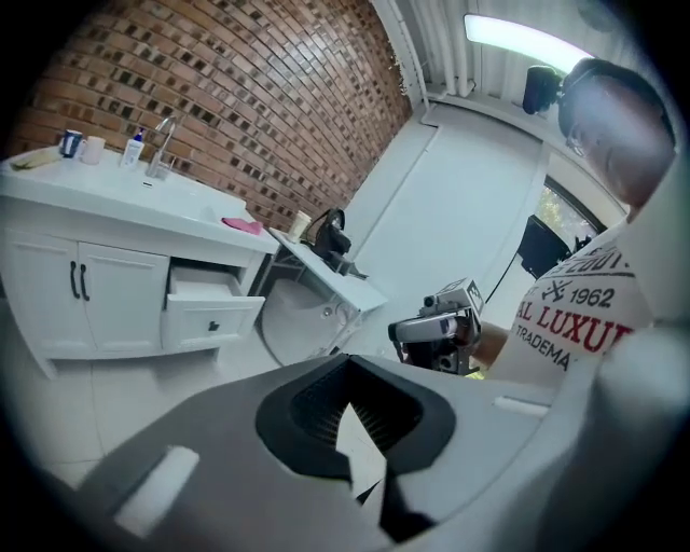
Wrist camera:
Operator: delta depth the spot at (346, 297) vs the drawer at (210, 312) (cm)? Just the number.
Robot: 36.7
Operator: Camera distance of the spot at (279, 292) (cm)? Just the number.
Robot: 110.3
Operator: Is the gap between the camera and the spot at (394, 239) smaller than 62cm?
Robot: nope
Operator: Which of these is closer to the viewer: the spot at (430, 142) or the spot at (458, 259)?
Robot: spot at (458, 259)
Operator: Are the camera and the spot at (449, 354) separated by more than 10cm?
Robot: yep
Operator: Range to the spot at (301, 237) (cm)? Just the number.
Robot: 126.4
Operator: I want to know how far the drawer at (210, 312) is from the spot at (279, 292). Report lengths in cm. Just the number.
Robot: 69.4
